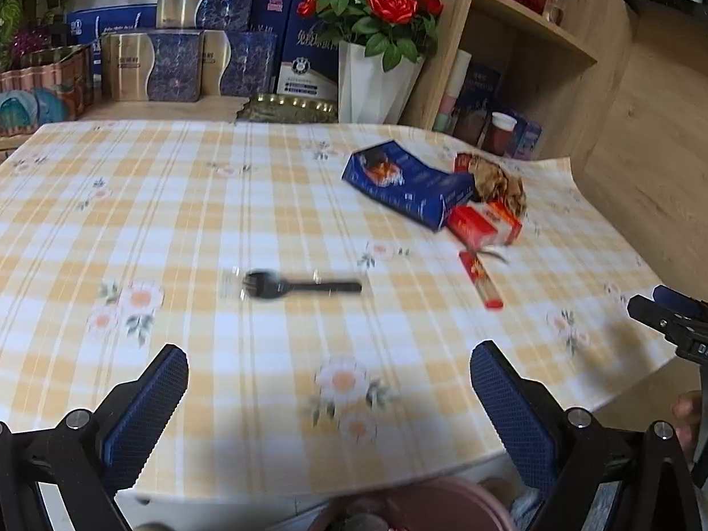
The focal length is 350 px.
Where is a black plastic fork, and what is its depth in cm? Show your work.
Pixel: (298, 286)
Edge pixels: (244, 285), (361, 285)
Apparent span = 361 - 244 = 117 px
Physical span ≈ 10.5 cm
Distance = focal length × physical span / apparent span = 350 × 10.5 / 117 = 31.4 cm
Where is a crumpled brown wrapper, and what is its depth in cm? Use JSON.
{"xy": [498, 182], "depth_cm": 45.4}
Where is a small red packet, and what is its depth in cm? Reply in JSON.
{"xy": [481, 279], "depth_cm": 36.2}
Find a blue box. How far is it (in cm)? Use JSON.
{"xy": [403, 182], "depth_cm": 46.7}
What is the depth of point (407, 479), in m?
0.19
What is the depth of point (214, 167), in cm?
43.9
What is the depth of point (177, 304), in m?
0.26
